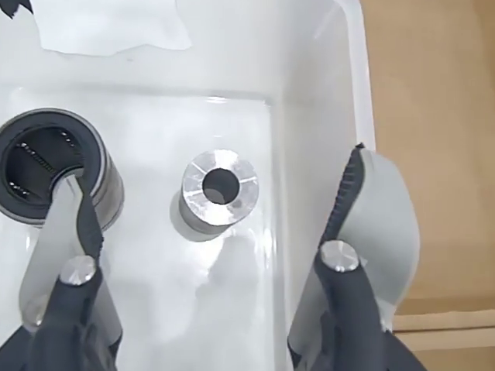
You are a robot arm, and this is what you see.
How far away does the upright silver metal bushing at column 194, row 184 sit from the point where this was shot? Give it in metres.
0.182 m, roughly.
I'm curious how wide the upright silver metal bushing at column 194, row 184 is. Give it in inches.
It's about 1.5 in across.
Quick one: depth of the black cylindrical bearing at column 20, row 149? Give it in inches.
The black cylindrical bearing at column 20, row 149 sits about 6.5 in away.
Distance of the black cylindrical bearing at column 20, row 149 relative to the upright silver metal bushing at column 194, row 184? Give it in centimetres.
Looks like 7.9 cm.
